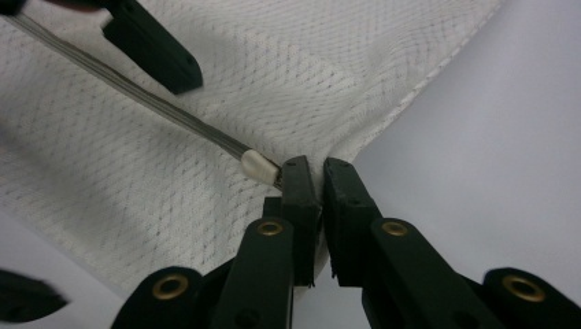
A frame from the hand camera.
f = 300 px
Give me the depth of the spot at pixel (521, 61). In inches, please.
It's about 8.0 inches away.
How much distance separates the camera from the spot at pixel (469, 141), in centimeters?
The spot at pixel (469, 141) sits about 18.4 centimeters away.
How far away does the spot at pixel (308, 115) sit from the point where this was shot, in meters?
Somewhere near 0.129 meters.
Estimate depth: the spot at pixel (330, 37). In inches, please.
Depth: 7.2 inches.
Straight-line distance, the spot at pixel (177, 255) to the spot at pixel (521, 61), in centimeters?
Roughly 24.7 centimeters in a straight line.
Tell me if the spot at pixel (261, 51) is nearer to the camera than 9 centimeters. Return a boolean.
false
